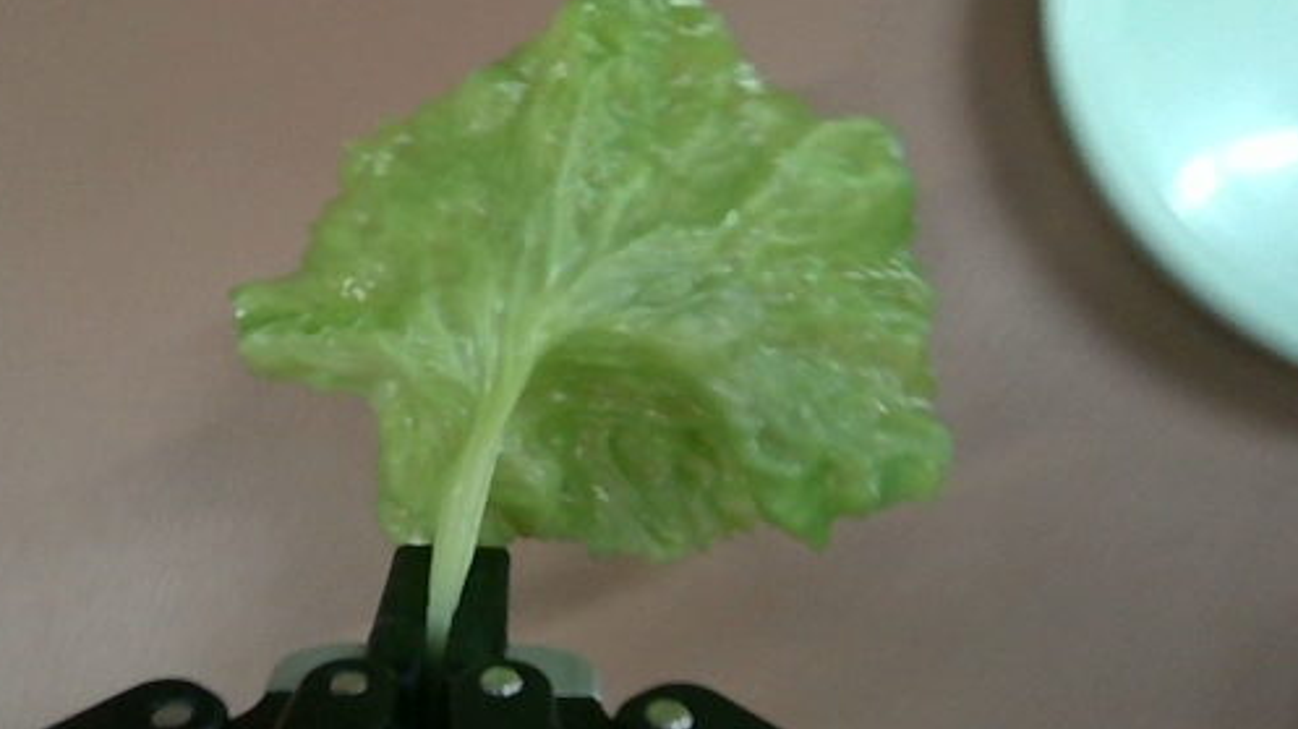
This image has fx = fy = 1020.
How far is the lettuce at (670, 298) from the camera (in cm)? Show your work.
Physical span ≈ 11.5 cm
Opposite edges: (381, 491), (899, 147)
Apparent span = √((899 - 381)² + (491 - 147)²) = 622 px
Distance from the camera = focal length × physical span / apparent span = 1020 × 11.5 / 622 = 18.9 cm
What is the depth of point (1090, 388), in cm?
26.7
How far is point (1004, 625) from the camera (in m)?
0.252
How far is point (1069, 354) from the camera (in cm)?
26.9
